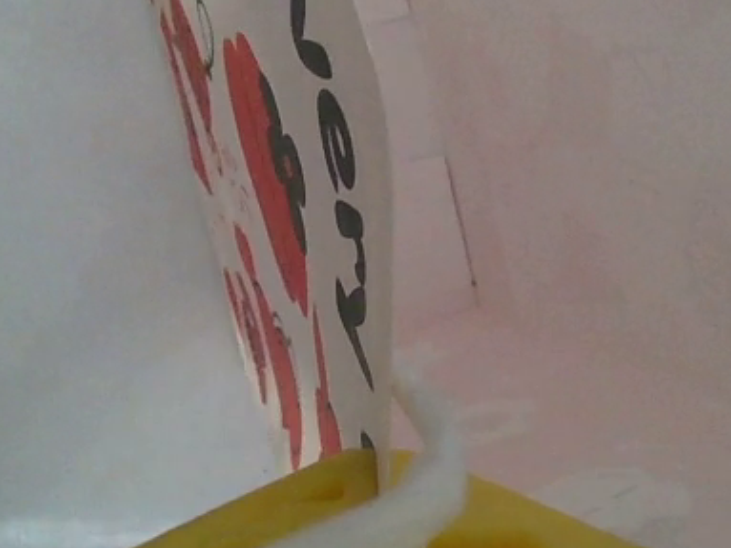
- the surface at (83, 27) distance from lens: 303 mm
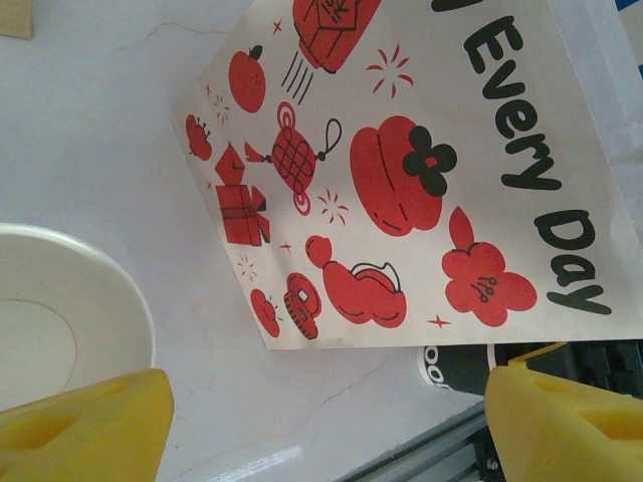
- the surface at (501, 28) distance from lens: 132 mm
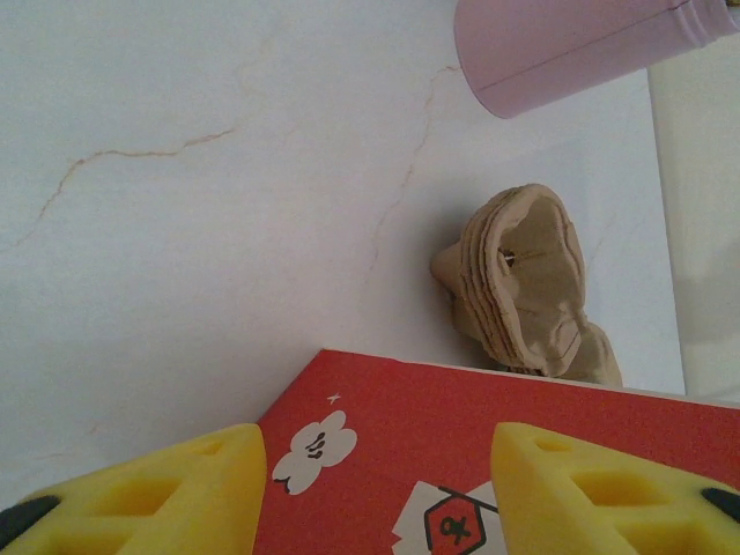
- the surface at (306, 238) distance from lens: 245 mm
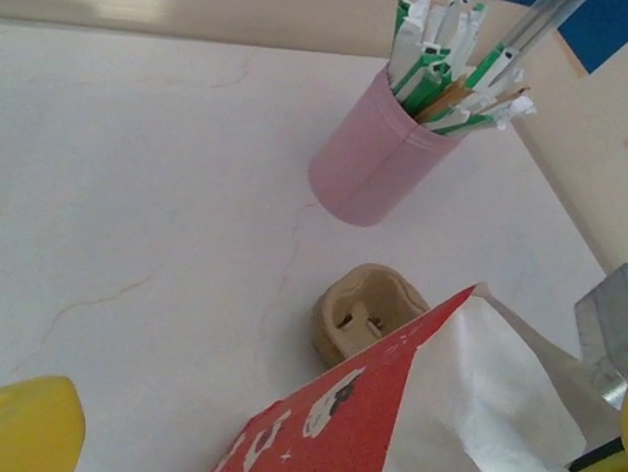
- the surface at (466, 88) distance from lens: 415 mm
